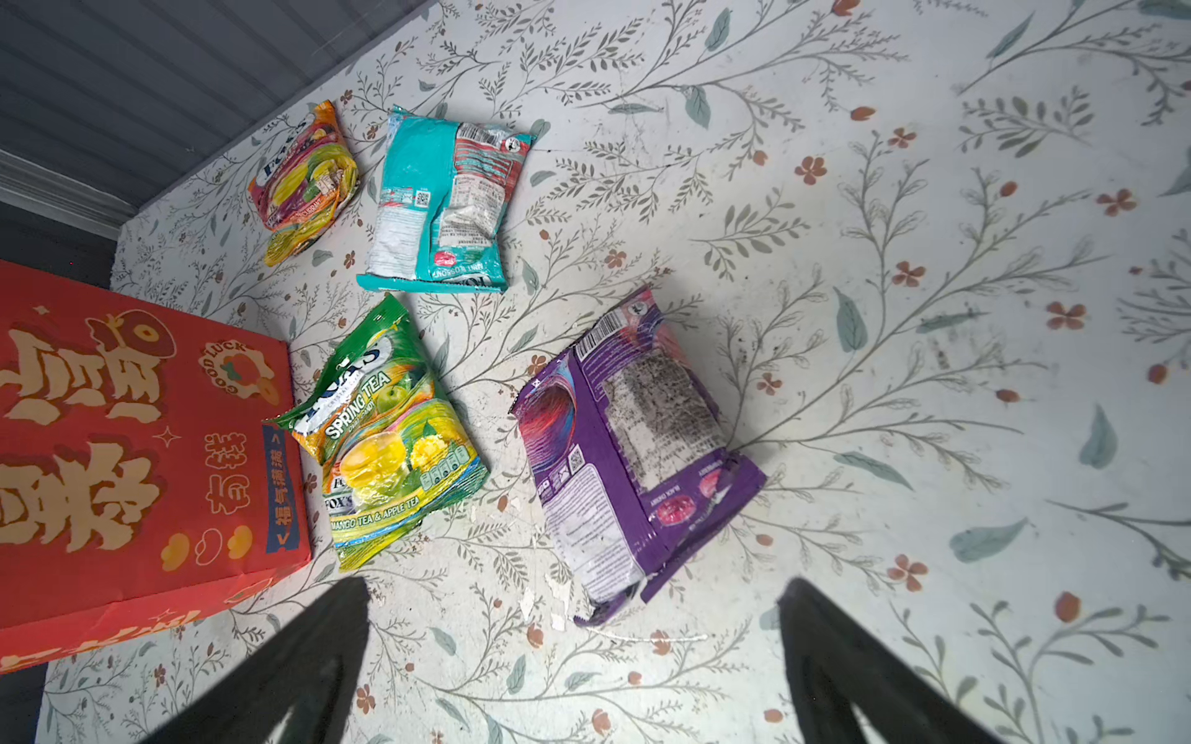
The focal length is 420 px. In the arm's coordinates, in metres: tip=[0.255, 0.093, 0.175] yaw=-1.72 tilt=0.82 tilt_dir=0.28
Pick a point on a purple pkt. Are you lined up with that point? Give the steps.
Purple pkt: pixel (642, 484)
Spot straight below the gripper: (677, 543)
Error right in the picture ~ -0.015 m
Error up in the picture ~ 0.025 m
Picture right, in the arm's axes = (cos(yaw), sin(yaw)) = (cos(-1.72), sin(-1.72)) = (-0.149, -0.989)
Picture up, in the arm's axes = (-sin(yaw), cos(yaw)) = (0.989, -0.149)
Move = error right * picture right + error up * picture up = -0.015 * (-0.149, -0.989) + 0.025 * (0.989, -0.149) = (0.027, 0.011) m
Target = tip + move = (0.255, 0.093) + (0.027, 0.011) = (0.282, 0.104) m
Length of the move = sqrt(0.027**2 + 0.011**2) = 0.029 m
Lined up (within 0.02 m)? 0.029 >= 0.02, so no
